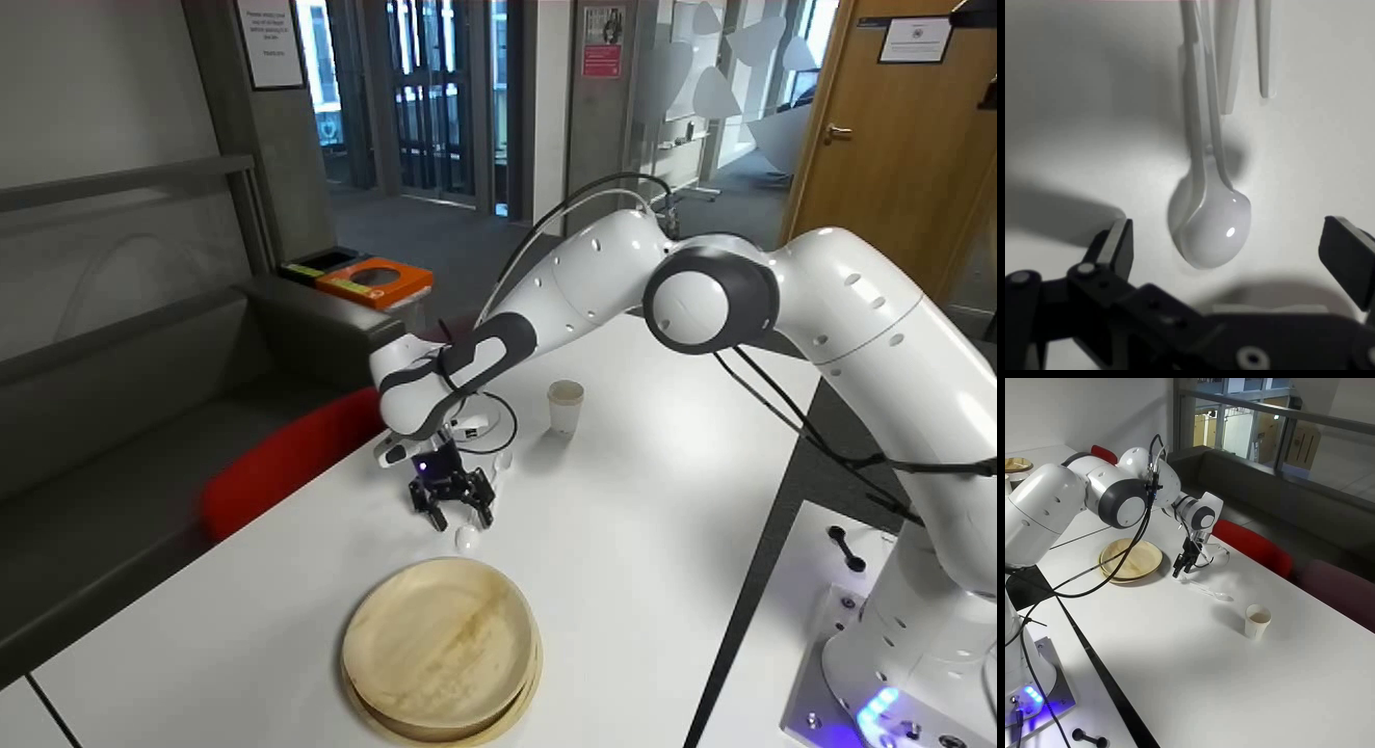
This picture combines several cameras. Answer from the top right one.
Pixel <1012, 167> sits 11.9 centimetres from the camera.
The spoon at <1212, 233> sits 18.2 centimetres from the camera.
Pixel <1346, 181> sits 21.7 centimetres from the camera.
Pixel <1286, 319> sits 8.8 centimetres from the camera.
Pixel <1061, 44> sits 11.1 centimetres from the camera.
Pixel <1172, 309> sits 8.7 centimetres from the camera.
